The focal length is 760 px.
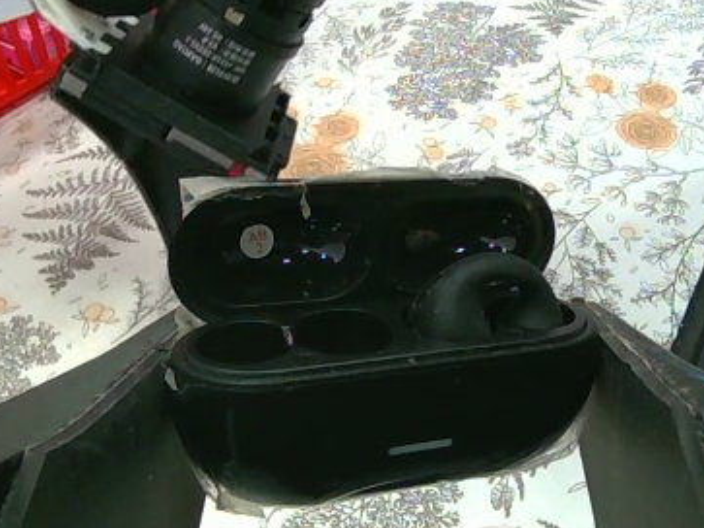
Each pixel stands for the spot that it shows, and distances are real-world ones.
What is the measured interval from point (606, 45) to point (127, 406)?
53.3 cm

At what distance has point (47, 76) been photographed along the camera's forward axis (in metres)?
0.54

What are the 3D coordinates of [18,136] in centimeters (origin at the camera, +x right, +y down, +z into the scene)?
(-21.9, -8.4, 51.1)

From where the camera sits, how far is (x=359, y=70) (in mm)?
541

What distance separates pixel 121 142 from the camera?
0.33 meters

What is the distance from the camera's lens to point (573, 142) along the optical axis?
47.9cm

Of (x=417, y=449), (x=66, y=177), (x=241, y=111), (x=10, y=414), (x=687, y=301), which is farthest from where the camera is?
(x=66, y=177)

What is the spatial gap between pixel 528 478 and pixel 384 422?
25.0 cm

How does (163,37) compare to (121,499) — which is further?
(163,37)

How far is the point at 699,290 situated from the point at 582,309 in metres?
0.30

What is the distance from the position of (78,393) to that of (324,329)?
3.6cm

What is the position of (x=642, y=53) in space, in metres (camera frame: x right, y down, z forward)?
(0.215, -0.155, 0.540)

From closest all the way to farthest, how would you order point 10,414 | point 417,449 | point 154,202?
point 10,414 < point 417,449 < point 154,202

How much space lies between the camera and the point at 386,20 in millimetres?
583

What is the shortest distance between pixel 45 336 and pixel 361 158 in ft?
0.68

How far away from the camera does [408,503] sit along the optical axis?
33.2 cm

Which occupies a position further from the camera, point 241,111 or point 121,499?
point 241,111

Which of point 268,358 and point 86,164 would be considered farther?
point 86,164

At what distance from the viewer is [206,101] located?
316 millimetres

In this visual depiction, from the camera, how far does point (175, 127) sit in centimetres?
31.4

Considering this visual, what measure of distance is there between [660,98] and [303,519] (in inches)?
14.42

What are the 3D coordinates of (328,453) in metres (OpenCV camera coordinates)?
(-0.003, 0.026, 0.108)

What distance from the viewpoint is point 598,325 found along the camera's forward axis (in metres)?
0.12
